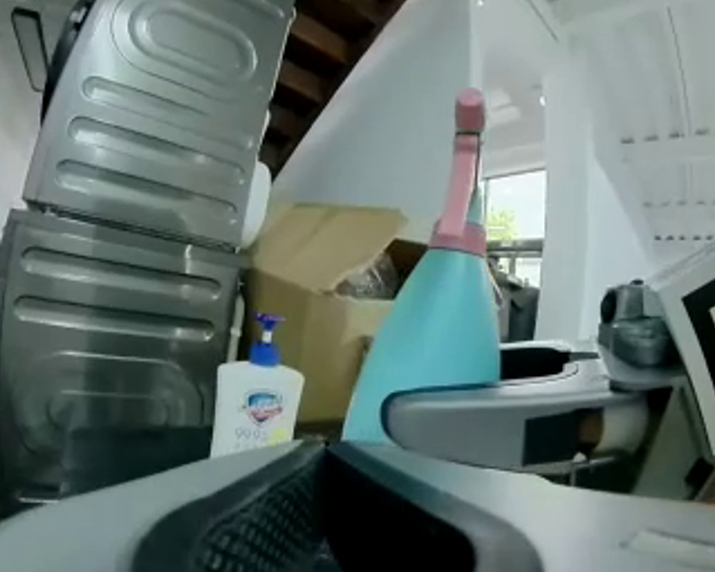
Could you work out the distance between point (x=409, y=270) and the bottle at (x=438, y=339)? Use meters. around 0.92 m
